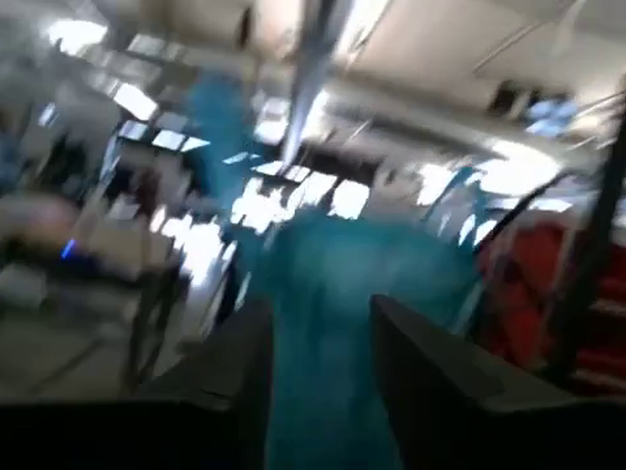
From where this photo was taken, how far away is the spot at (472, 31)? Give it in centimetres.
268.7
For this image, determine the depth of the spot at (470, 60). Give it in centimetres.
297.7
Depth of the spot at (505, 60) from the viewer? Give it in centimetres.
290.8
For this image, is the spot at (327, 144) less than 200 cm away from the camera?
No.
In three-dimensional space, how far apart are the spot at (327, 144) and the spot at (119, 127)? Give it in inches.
74.5
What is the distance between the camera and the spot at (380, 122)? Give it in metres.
3.743
